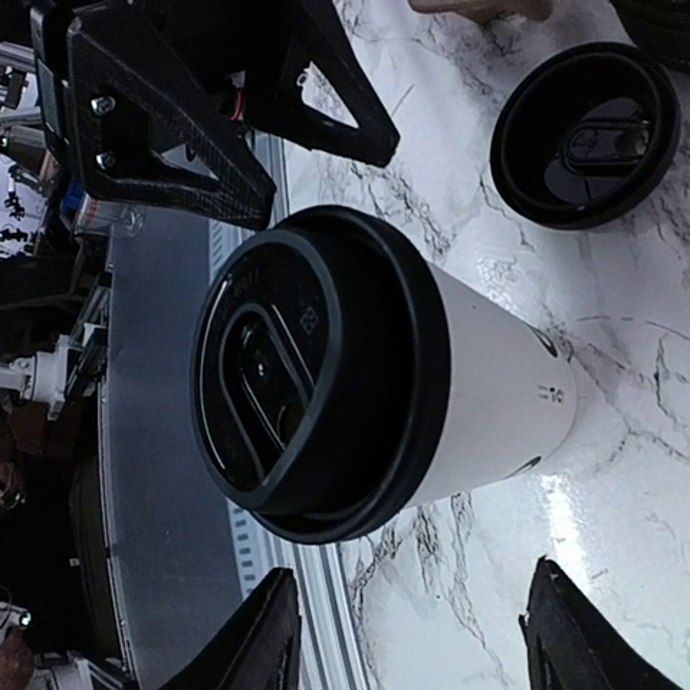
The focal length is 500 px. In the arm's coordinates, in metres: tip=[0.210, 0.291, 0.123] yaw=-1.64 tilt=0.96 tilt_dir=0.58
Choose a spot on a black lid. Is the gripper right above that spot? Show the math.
Black lid: pixel (587, 130)
Where the gripper would land: (598, 526)
Error right in the picture: about 0.020 m, after correcting for the viewing angle (in raw pixels, the point is left of the landing spot)
Error up in the picture: about 0.167 m
Picture right, in the arm's axes = (cos(yaw), sin(yaw)) = (cos(-1.64), sin(-1.64)) = (-0.069, -0.998)
Picture up, in the arm's axes = (-sin(yaw), cos(yaw)) = (0.998, -0.069)
Move = error right * picture right + error up * picture up = 0.020 * (-0.069, -0.998) + 0.167 * (0.998, -0.069) = (0.165, -0.031) m
Goal = tip + move = (0.210, 0.291) + (0.165, -0.031) = (0.375, 0.260) m
Distance to move = sqrt(0.165^2 + (-0.031)^2) = 0.168 m
Lined up (within 0.02 m)? 0.168 >= 0.02, so no
